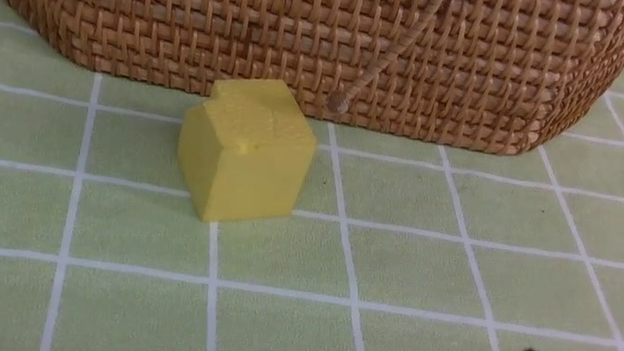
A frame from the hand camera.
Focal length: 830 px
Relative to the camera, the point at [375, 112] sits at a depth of 0.331 m.
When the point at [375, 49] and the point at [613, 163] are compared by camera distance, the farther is the point at [613, 163].
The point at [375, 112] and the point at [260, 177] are 0.081 m apart.
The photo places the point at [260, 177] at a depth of 0.267 m.
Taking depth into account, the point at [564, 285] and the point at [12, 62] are 0.219 m apart.
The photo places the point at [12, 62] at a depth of 0.299 m.
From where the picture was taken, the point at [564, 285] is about 0.317 m away.
